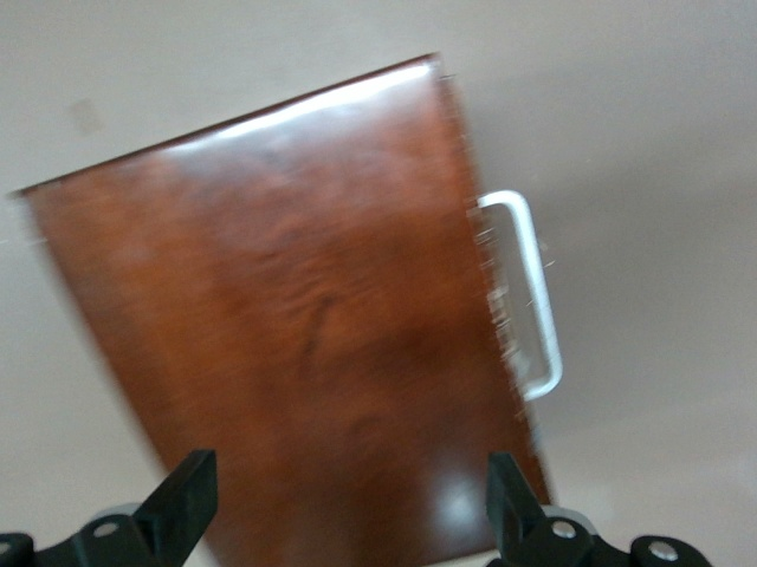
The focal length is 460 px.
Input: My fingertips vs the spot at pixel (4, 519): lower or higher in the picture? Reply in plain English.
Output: The fingertips are higher in the picture.
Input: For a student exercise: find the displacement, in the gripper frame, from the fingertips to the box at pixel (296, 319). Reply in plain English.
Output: Head 1.7 inches left, 1.3 inches up and 5.0 inches forward.
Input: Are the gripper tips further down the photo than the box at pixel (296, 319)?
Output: Yes.
